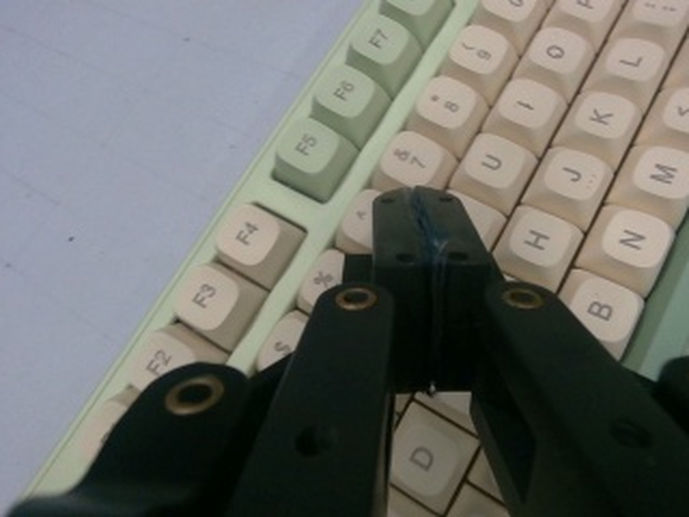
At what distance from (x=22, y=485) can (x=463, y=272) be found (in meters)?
0.165

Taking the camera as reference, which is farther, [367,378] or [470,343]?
[470,343]

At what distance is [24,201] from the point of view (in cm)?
20.8

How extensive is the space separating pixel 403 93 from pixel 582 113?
0.160 ft

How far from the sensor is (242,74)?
0.198m

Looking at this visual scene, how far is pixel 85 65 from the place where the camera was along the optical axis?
229 mm

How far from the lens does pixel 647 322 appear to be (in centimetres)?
9.9

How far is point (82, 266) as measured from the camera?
187 millimetres

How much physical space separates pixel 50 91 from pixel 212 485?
0.237 metres

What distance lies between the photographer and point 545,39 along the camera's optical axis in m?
0.124

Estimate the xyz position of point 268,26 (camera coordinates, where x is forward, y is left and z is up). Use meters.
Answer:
(0.203, 0.032, 0.099)

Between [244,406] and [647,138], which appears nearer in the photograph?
[244,406]

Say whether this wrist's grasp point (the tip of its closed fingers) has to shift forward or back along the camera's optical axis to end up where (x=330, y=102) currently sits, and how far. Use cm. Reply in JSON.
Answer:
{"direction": "forward", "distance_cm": 2.2}

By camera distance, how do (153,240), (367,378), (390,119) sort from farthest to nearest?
(153,240) → (390,119) → (367,378)

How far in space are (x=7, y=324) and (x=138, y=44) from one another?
5.21 inches

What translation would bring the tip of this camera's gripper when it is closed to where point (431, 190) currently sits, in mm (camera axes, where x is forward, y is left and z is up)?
(5, -6, 12)

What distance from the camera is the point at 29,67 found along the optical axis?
0.240m

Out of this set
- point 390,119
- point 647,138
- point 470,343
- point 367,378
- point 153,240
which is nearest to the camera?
point 367,378

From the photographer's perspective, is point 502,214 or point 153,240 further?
point 153,240

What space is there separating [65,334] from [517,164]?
16.5 centimetres

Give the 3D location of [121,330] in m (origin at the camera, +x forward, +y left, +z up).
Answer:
(0.172, 0.078, -0.025)

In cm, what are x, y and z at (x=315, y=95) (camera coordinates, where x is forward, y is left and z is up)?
(12.9, 0.8, 4.5)

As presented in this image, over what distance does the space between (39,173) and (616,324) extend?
0.227 meters

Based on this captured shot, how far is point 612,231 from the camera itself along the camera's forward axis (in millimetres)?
104

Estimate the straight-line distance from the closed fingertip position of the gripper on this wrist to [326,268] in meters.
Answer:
0.022

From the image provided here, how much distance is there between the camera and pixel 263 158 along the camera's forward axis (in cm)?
13.9

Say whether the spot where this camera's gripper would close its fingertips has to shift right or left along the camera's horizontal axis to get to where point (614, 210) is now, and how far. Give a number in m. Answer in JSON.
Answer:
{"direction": "right", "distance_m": 0.050}
